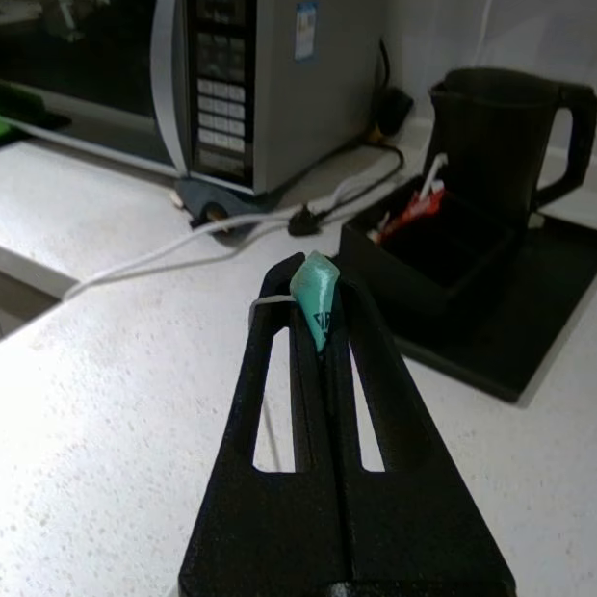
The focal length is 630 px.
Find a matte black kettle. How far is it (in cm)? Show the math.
Pixel: (499, 103)
Edges: (491, 215), (521, 73)
Apparent size = sqrt((521 - 491)**2 + (215 - 73)**2) = 145 px
Physical size ~ 15.2 cm
Depth = focal length * physical size / apparent size = 630 * 15.2 / 145 = 66.0 cm
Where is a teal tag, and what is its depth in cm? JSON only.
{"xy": [315, 279], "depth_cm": 10.6}
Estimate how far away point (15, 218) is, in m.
0.786
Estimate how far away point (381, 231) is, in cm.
61.7
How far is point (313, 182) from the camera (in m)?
0.875
